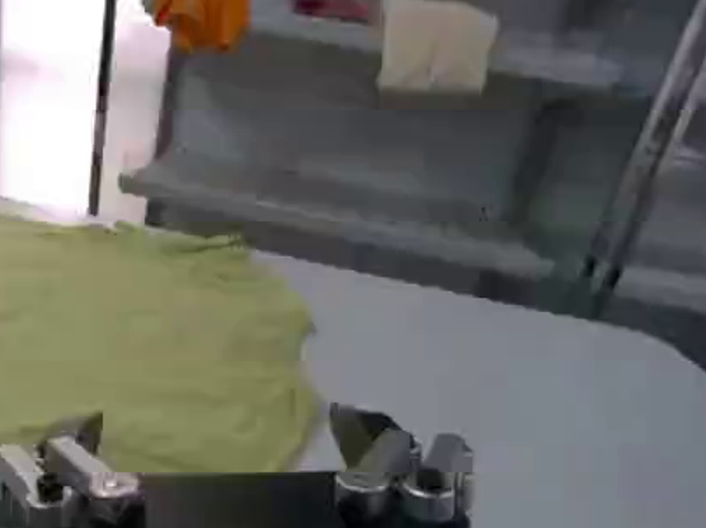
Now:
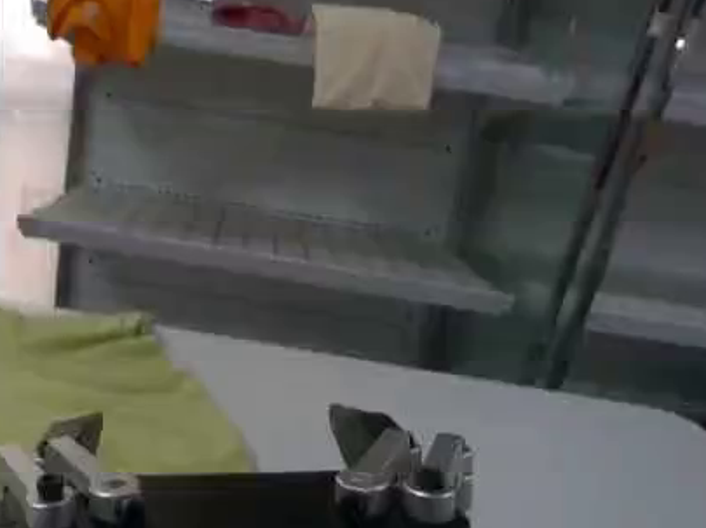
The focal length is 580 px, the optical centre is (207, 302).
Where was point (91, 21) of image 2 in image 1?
[191, 10]
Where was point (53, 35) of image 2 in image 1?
[157, 22]
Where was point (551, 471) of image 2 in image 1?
[528, 351]
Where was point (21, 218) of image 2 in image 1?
[121, 176]
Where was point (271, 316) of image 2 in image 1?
hidden
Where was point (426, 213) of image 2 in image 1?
[482, 189]
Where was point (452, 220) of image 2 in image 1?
[507, 196]
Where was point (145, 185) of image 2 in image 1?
[225, 156]
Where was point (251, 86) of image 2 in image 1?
[326, 68]
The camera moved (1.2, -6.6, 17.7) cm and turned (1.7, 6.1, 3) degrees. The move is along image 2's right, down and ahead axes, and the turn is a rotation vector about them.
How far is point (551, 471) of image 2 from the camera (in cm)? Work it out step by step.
In image 1: (528, 351)
Lens distortion: small
With the camera's turn undone = (528, 351) rotated by (-1.7, -6.1, -3) degrees = (455, 351)
Parallax in y = 351 − 471 = -120 px
Pixels from centre = 351 − 302 = 49 px
Depth = (focal length × move down − pixels from centre × move ahead) ÷ parallax = (580 × (-6.6) − 49 × 17.7) ÷ (-120) = (-3828 − 867.3) ÷ (-120) = -4695.3 ÷ (-120) = 39.1 cm
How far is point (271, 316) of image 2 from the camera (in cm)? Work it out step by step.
In image 1: hidden, so can't triangulate
Depth ≈ 143.0 cm
